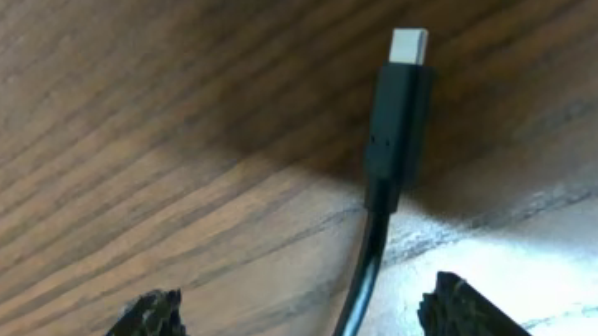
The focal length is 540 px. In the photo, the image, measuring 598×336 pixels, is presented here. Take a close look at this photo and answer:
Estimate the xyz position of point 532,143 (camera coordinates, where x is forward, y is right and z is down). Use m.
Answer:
(0.108, 0.046, -0.005)

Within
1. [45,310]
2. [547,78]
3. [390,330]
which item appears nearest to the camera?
[547,78]

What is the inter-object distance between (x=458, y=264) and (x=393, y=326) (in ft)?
0.07

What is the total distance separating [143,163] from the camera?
134 mm

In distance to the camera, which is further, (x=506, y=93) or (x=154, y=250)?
(x=154, y=250)

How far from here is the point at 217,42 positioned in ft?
0.39

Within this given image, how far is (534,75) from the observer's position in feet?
0.34

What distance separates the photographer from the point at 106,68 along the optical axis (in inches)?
5.08

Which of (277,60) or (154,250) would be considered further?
(154,250)

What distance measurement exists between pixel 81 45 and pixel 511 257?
11.1cm

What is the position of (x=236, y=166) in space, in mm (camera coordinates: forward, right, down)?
(127, -15, -1)

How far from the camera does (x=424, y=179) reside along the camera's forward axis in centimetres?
11.6

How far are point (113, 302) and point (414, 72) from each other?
0.10 m

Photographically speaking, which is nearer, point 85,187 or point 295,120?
point 295,120

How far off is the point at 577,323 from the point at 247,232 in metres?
0.07

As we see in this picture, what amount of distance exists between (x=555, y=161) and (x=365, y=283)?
0.05 metres

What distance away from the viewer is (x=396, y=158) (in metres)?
0.11

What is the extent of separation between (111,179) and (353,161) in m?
0.06

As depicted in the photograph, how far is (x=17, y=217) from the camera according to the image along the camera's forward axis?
150 millimetres

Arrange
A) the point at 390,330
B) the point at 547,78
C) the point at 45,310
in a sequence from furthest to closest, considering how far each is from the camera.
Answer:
the point at 45,310
the point at 390,330
the point at 547,78

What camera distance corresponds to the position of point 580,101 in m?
0.10

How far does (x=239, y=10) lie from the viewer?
0.12 meters

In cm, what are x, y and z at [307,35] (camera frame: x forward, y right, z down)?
(11.4, 0.2, -2.9)
